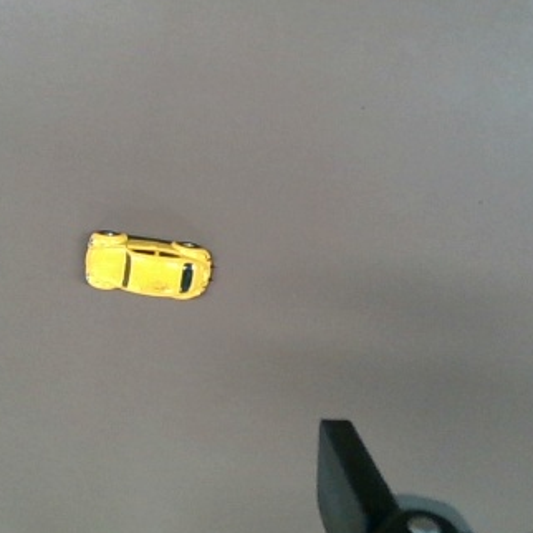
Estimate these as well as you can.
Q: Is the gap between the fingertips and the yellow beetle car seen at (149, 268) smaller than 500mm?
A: yes
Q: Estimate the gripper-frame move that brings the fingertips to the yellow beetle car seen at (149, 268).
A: 9mm to the left / 39mm down / 361mm forward
